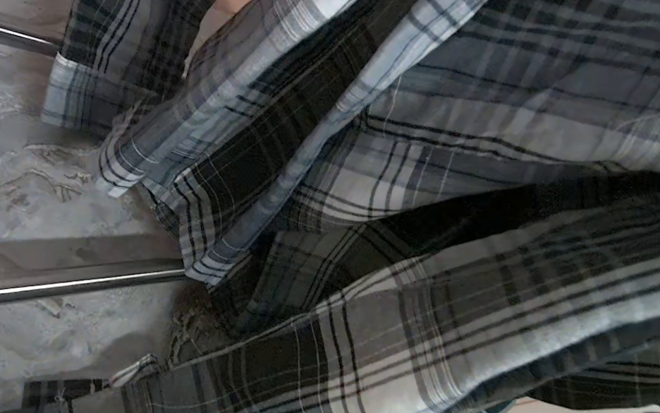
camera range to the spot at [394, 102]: 10.0 inches.
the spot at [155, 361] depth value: 11.0 inches.
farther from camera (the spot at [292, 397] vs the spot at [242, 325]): The spot at [242, 325].
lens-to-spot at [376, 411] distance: 8.3 inches.
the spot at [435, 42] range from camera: 8.0 inches.
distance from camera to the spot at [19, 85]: 12.2 inches.
